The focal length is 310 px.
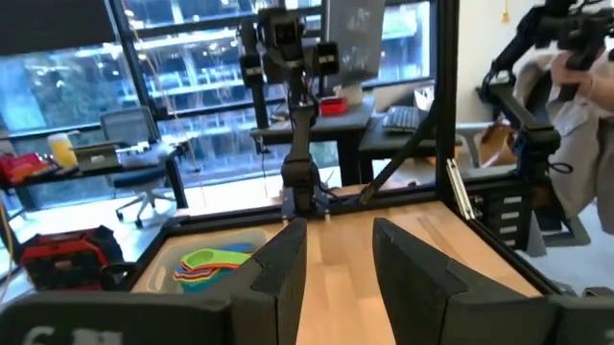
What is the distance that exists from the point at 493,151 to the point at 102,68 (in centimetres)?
367.3

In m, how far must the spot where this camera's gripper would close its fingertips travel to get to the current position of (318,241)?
0.604

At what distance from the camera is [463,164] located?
1457mm

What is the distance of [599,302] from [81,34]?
407.5cm

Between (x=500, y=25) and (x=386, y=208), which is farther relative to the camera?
(x=500, y=25)

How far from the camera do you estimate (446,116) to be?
2.352ft

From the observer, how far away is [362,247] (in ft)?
2.149

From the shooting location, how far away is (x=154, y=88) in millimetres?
3333

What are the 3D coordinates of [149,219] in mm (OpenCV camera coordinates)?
(-1548, 422, 2969)

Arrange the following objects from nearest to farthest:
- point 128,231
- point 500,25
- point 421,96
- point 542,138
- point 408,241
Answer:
point 408,241 → point 542,138 → point 128,231 → point 500,25 → point 421,96

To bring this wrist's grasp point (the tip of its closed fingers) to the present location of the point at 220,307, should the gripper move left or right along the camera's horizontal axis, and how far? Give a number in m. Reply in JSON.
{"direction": "left", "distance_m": 0.020}

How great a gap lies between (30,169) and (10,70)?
2.073 m

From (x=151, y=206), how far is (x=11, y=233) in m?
1.315

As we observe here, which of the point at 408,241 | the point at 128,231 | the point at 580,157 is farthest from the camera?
the point at 128,231

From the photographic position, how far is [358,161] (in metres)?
1.170

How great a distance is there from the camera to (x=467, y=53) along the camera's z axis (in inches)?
123.77

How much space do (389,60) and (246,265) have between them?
12.709 ft

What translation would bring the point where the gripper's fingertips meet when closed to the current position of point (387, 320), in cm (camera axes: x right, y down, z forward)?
(10.6, 20.0, 35.7)

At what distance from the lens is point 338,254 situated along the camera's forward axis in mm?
643

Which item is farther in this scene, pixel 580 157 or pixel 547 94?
pixel 547 94

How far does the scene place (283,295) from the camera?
0.204ft

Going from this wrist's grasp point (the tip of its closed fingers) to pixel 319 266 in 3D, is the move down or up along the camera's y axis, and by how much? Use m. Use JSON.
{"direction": "down", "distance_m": 0.160}

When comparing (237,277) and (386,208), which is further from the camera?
(386,208)

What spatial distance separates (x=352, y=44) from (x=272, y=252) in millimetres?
1310

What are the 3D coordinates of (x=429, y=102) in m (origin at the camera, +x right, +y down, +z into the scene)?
(1.229, -0.765, 3.192)

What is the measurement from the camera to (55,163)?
202.7 centimetres

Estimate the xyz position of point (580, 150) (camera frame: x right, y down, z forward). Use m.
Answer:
(0.916, -0.085, 1.038)
